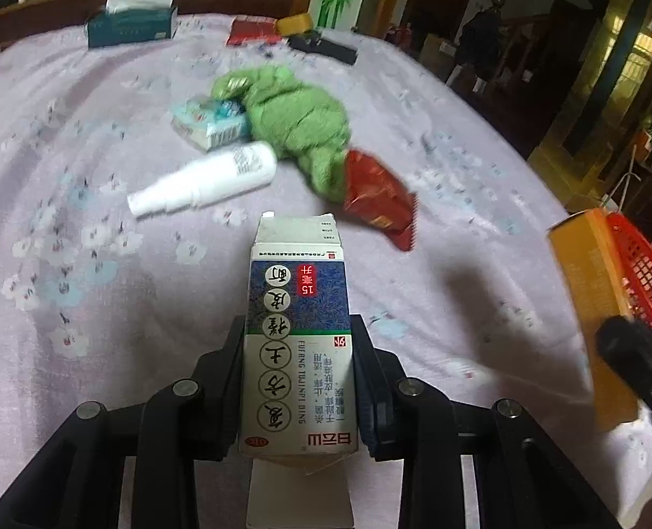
Q: Which one is closer up, the spot at pixel column 252, row 417 or the red wrapper near column 376, row 199? Use a full sentence.
A: Between the spot at pixel column 252, row 417 and the red wrapper near column 376, row 199, the lens is nearest to the spot at pixel column 252, row 417.
Q: Which one is closer up, the spot at pixel column 425, row 48 or the spot at pixel column 382, row 264? Use a full sentence.
A: Between the spot at pixel column 425, row 48 and the spot at pixel column 382, row 264, the lens is nearest to the spot at pixel column 382, row 264.
Q: Which one is closer up, the white spray bottle near column 207, row 185 or the small pale box near column 209, row 124? Use a full sentence.
A: Between the white spray bottle near column 207, row 185 and the small pale box near column 209, row 124, the lens is nearest to the white spray bottle.
Q: Which one is closer up, the spot at pixel column 579, row 181 or the spot at pixel column 157, row 161? Use a full sentence.
A: Between the spot at pixel column 579, row 181 and the spot at pixel column 157, row 161, the lens is nearest to the spot at pixel column 157, row 161.
Q: Which one is closer up, the green cloth near column 301, row 124 or the spot at pixel column 350, row 331? Use a full sentence.
A: Between the green cloth near column 301, row 124 and the spot at pixel column 350, row 331, the lens is nearest to the spot at pixel column 350, row 331.
Q: how far away is the spot at pixel column 190, row 151 from the camera in this shot
No need to be exact. Use a full sentence.
A: The z-distance from the camera to the spot at pixel column 190, row 151 is 23 centimeters.
